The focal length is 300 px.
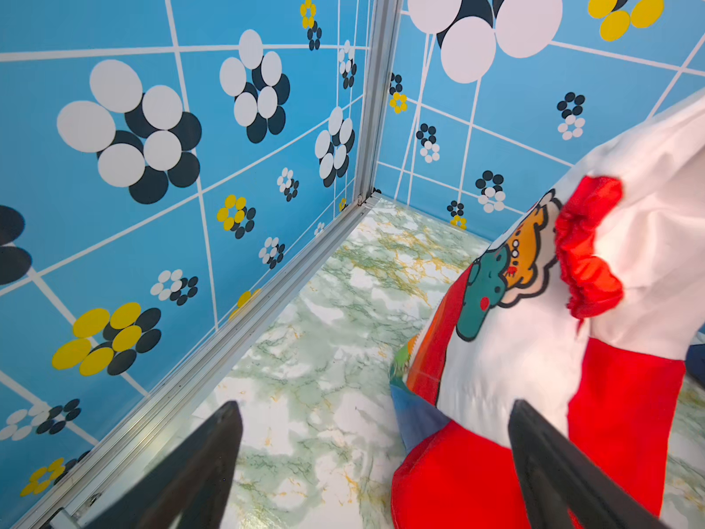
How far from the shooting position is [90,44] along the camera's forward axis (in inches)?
8.11

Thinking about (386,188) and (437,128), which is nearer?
(437,128)

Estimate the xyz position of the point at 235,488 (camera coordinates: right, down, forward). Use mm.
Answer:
(-114, 206, 315)

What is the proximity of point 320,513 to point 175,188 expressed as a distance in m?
0.335

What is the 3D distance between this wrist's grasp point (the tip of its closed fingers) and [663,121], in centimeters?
16.6

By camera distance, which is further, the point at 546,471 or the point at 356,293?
the point at 356,293

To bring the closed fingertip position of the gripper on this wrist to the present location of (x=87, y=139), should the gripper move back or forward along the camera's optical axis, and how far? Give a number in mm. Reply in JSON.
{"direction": "forward", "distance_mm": 133}

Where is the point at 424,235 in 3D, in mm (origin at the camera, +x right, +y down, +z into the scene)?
(151, -58, 599)

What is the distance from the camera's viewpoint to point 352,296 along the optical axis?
1.569 feet

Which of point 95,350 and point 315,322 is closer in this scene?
point 95,350

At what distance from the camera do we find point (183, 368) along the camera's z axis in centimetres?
42.5

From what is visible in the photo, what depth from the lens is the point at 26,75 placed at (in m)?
0.189

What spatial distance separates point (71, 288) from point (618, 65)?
2.326 feet

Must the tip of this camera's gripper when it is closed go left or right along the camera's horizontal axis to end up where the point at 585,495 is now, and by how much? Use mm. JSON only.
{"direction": "right", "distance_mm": 42}

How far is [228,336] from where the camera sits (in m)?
0.455

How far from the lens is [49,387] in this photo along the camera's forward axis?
0.962 ft

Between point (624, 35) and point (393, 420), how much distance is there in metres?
0.586

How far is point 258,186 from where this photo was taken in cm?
41.6

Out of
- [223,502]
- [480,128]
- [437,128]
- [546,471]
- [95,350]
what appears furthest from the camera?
[437,128]

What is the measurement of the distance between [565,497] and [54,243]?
33.5 cm

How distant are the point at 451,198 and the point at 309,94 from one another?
1.192ft

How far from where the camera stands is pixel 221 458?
9.1 centimetres

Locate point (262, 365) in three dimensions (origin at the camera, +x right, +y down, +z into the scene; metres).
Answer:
(-0.112, 0.118, 0.394)

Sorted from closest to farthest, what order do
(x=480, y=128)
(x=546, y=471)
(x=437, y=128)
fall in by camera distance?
(x=546, y=471) → (x=480, y=128) → (x=437, y=128)

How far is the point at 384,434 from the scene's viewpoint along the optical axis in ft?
1.159

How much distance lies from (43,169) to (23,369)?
0.525ft

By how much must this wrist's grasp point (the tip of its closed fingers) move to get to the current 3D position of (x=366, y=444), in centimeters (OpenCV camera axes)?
(1.2, 14.4, 24.9)
